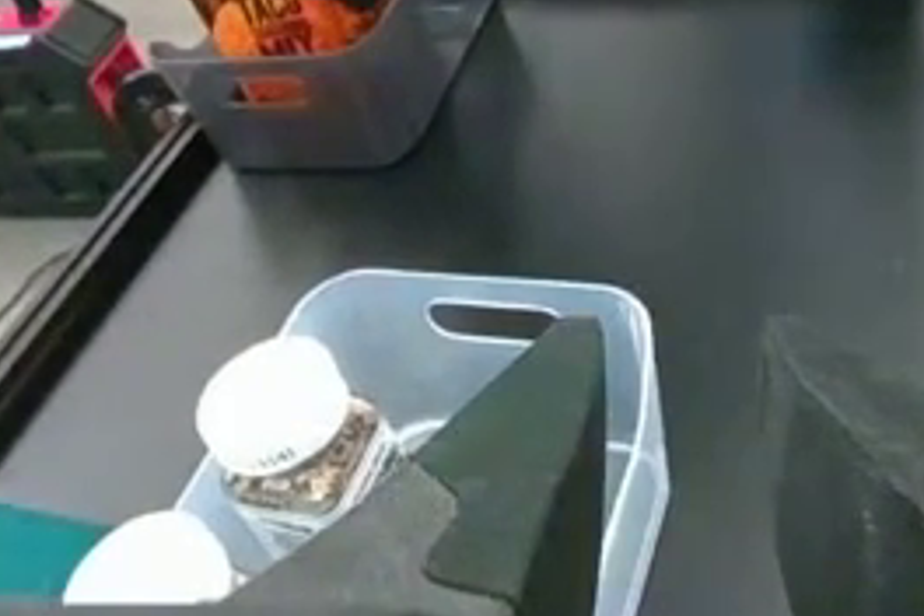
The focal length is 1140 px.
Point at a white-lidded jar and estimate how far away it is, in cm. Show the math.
Position in the image: (155, 561)
Endpoints: (85, 558), (225, 558)
Apparent size = 225 - 85 = 140 px
True size: about 4.0 cm
Distance from the camera = focal length * true size / apparent size = 1140 * 4.0 / 140 = 32.6 cm
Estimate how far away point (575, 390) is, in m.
0.087
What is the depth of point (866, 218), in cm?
51.0
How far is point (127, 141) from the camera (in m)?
2.016
